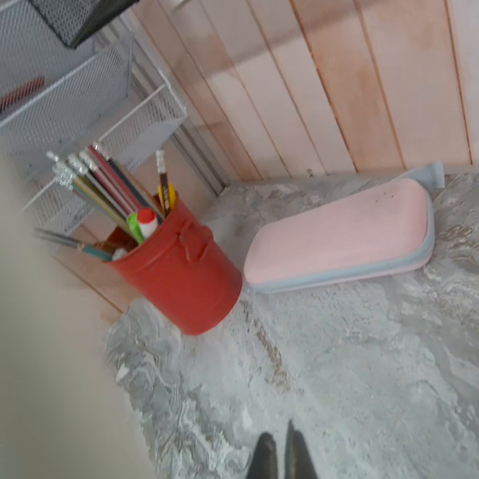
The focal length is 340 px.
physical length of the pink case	172 millimetres
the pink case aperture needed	73 millimetres
